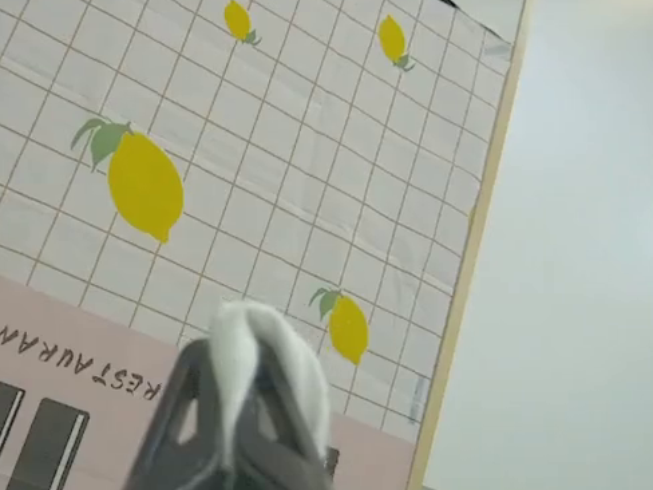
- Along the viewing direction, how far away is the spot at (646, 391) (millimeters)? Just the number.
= 990
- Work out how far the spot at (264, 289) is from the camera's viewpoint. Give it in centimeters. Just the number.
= 60.4
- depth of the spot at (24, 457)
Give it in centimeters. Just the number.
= 45.3
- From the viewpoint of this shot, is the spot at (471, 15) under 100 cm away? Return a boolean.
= true
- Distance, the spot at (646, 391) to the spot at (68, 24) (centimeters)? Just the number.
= 88.3
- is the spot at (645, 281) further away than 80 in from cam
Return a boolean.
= false
